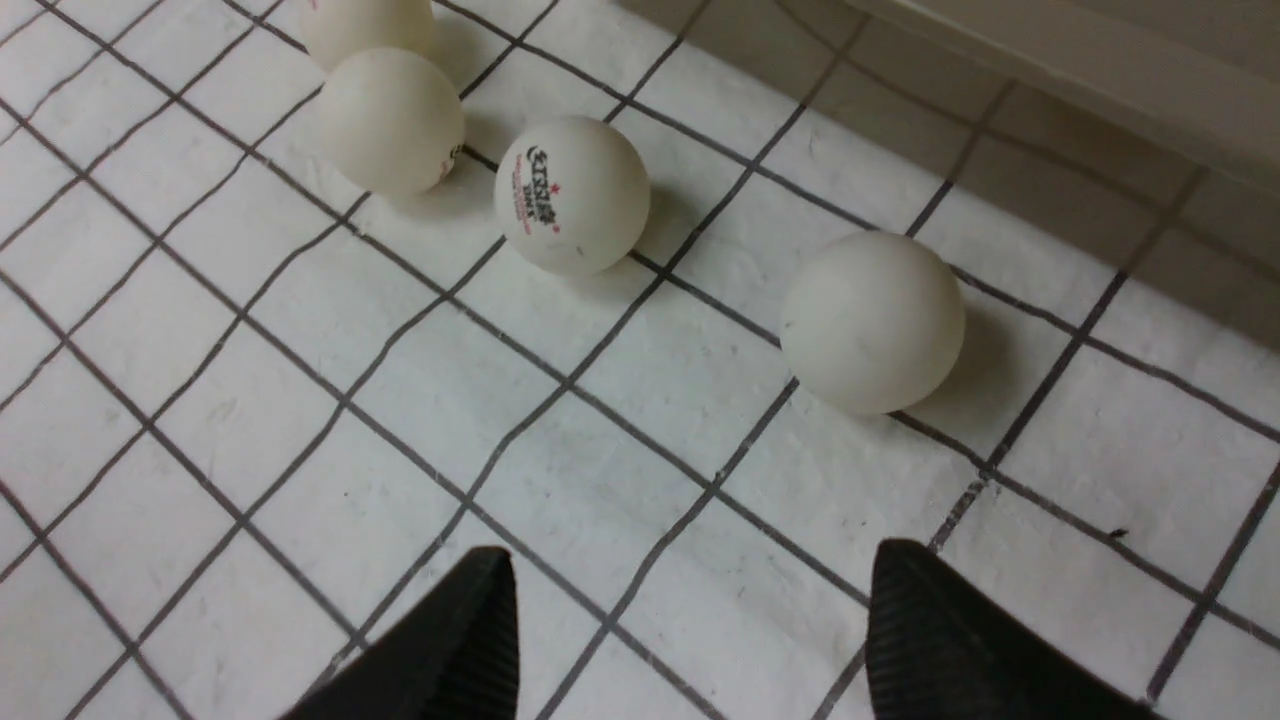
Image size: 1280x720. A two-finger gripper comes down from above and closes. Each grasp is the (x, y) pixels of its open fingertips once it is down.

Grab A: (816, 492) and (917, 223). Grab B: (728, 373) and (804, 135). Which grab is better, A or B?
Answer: A

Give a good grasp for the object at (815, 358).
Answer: [[739, 353], [1013, 347]]

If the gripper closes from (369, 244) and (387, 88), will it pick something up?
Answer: Yes

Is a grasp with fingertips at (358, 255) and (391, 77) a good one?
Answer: Yes

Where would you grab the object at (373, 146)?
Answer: [[322, 211], [501, 96]]

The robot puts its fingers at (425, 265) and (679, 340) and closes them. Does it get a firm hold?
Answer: No

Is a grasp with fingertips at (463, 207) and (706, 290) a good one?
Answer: Yes

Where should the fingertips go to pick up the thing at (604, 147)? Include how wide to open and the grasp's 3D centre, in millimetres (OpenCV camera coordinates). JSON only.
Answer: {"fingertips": [[485, 278], [692, 178]], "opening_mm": 61, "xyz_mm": [-19, -39, 240]}

